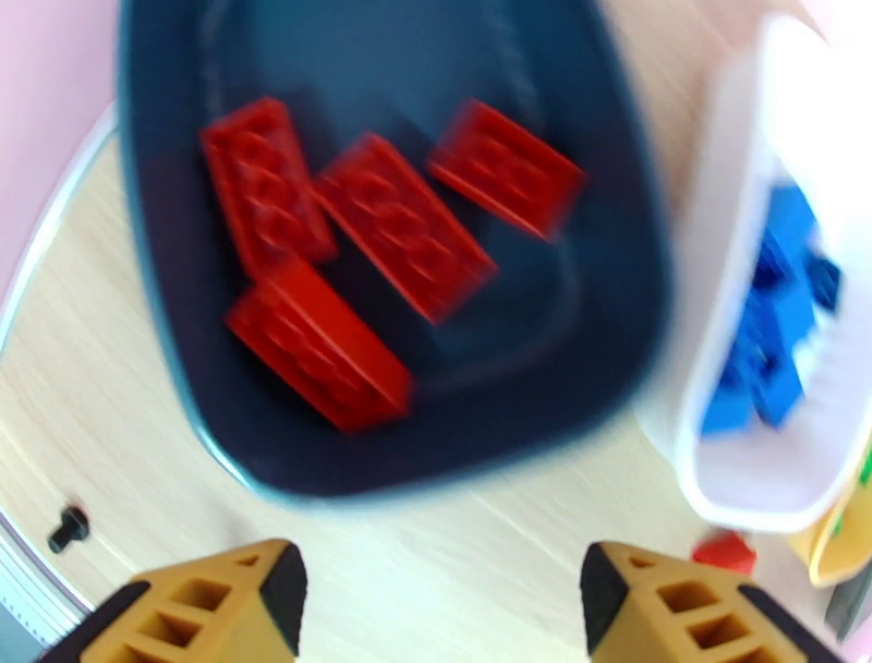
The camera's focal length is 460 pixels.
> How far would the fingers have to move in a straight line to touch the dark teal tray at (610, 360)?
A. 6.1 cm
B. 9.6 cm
B.
